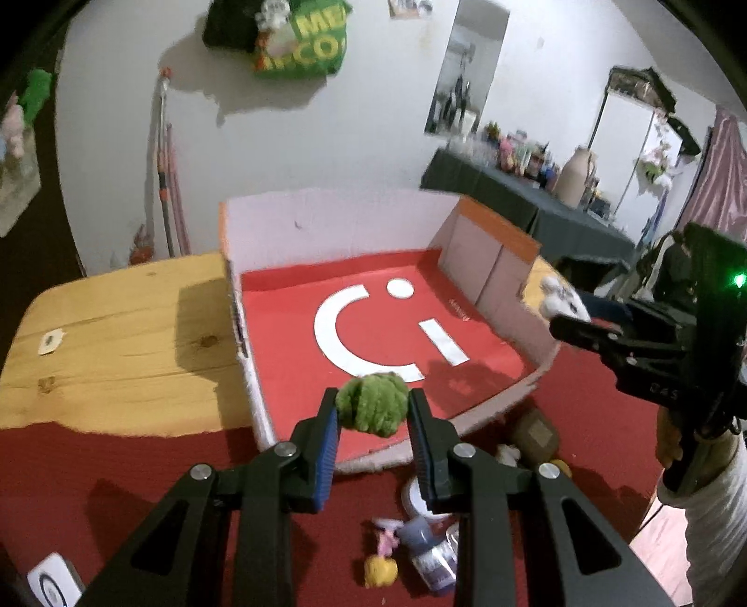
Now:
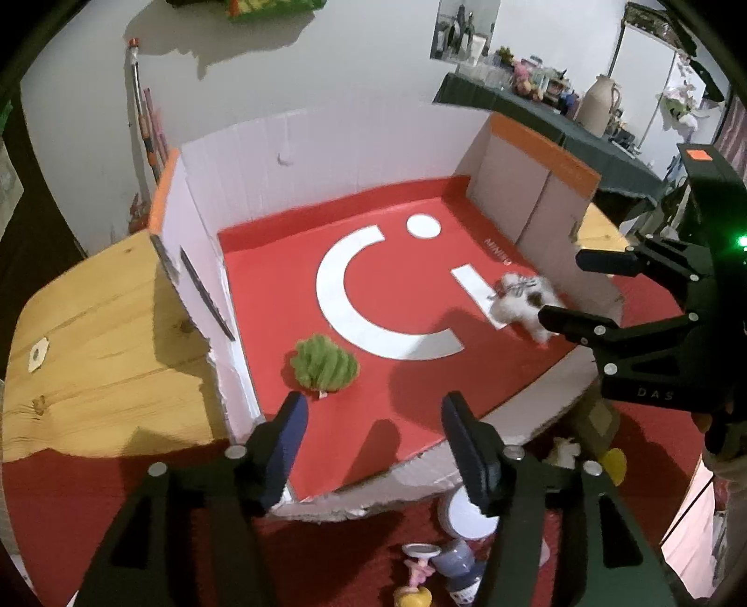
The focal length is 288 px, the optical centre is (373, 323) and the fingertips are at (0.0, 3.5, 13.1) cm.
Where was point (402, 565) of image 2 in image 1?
[371, 536]
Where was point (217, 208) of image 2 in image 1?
[245, 253]
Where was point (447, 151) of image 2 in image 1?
[424, 229]
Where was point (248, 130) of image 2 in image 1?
[278, 198]
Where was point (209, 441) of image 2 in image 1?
[218, 429]
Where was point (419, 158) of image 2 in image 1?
[400, 233]
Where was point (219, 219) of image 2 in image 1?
[246, 263]
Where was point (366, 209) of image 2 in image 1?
[356, 271]
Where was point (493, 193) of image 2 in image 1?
[458, 263]
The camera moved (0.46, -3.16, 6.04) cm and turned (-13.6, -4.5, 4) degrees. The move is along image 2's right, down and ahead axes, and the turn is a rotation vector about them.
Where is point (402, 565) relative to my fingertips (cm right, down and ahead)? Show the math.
In image 1: (371, 536)
Lens distortion: too large to triangulate
Depth ≈ 11.6 cm
Right of the camera ≈ 1.6 cm
Down from the camera ≈ 13.3 cm
From the fingertips = (right, down, depth) - fingertips = (1.6, 13.3, 11.6) - (0.0, 3.5, 13.1) = (1.6, 9.8, -1.5) cm
Between the fingers? no
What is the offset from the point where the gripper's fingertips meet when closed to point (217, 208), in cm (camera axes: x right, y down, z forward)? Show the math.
In image 1: (245, 253)
Lens distortion: too large to triangulate
Depth ≈ 17.9 cm
Right of the camera ≈ -11.6 cm
Down from the camera ≈ -8.6 cm
From the fingertips = (right, down, depth) - fingertips = (-11.6, -8.6, 17.9) - (0.0, 3.5, 13.1) = (-11.6, -12.1, 4.8) cm
Between the fingers? no
